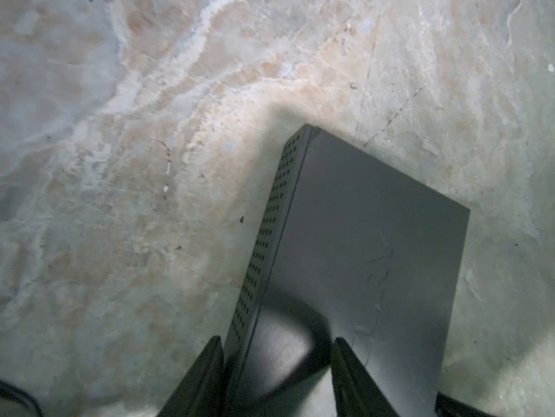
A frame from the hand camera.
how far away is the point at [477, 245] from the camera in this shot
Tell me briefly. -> It's roughly 165 millimeters from the lens.
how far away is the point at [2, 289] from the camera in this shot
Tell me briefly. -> 83 millimeters.
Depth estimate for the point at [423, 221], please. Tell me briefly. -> About 118 millimeters.
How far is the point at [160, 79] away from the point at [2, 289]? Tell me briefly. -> Best guess: 97 millimeters.
